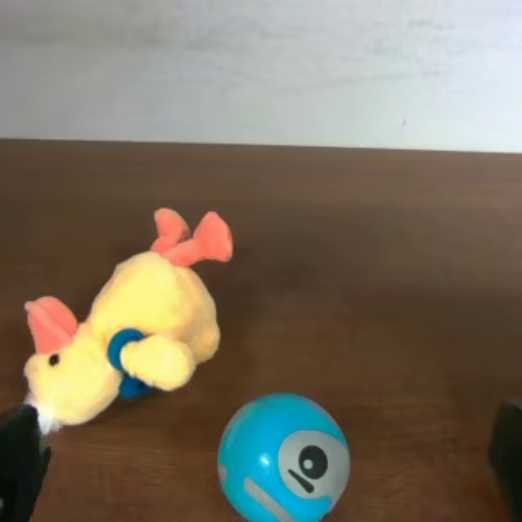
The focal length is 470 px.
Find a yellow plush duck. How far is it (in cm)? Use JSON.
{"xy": [147, 335], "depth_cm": 25.9}
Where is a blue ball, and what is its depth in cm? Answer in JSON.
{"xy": [282, 463], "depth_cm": 18.6}
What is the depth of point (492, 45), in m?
0.52
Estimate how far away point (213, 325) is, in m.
0.29
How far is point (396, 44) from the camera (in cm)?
52.8
